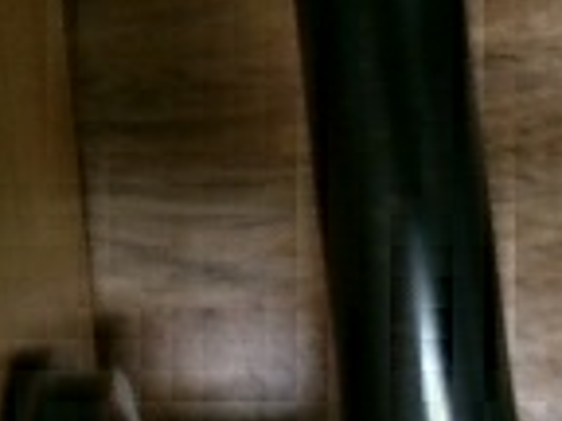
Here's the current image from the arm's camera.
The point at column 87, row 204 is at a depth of 21.3 centimetres.
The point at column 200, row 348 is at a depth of 21.1 centimetres.
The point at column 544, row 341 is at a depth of 21.1 centimetres.
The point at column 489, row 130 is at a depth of 21.4 centimetres.
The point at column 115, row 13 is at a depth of 21.5 centimetres.
